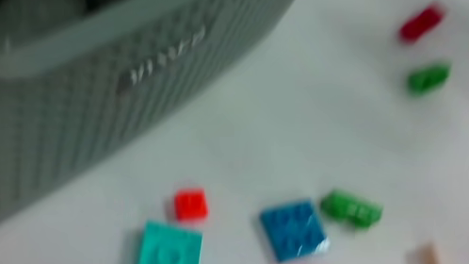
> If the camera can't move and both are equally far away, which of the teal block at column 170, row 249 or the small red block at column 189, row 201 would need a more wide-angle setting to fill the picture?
the teal block
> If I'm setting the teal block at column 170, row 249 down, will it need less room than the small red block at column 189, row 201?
no
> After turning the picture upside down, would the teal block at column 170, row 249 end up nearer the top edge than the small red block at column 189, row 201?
yes
